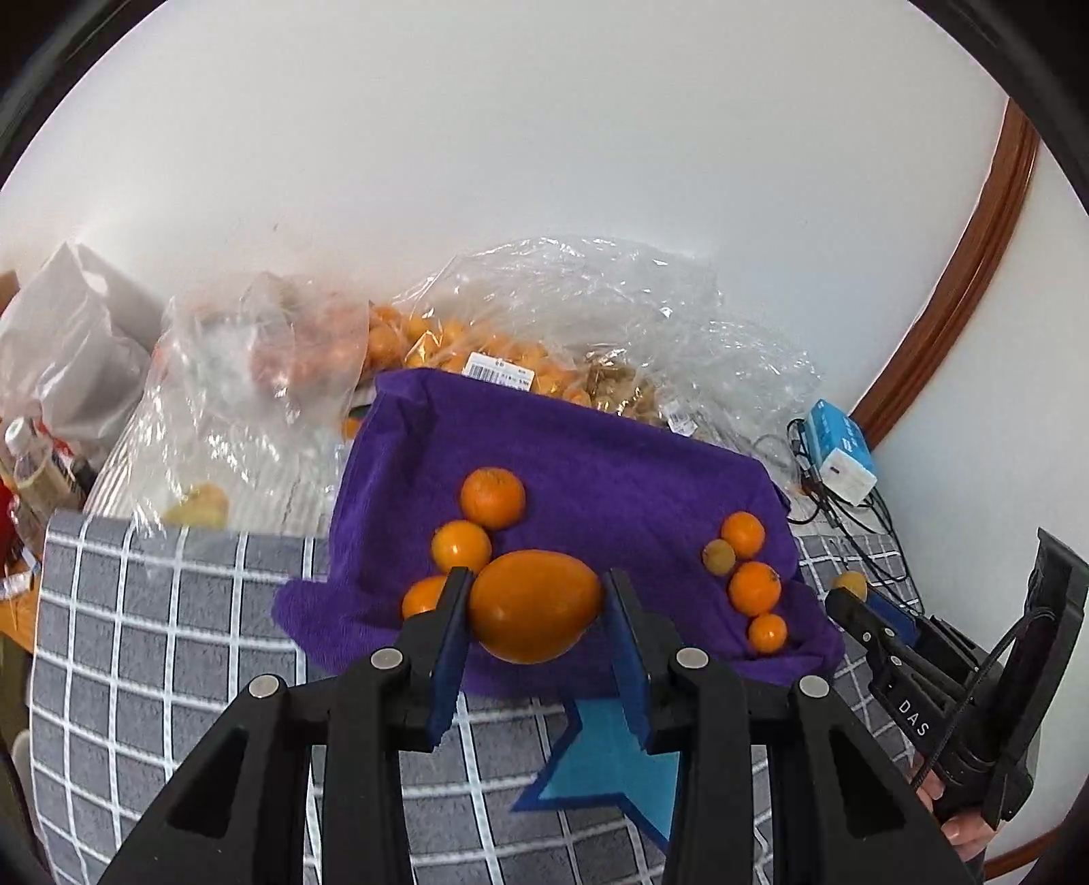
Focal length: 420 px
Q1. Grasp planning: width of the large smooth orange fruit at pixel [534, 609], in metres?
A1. Something like 0.035 metres.

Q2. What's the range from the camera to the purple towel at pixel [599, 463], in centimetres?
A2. 34.2 centimetres, roughly.

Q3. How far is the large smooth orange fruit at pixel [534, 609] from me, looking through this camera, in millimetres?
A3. Close to 102 millimetres.

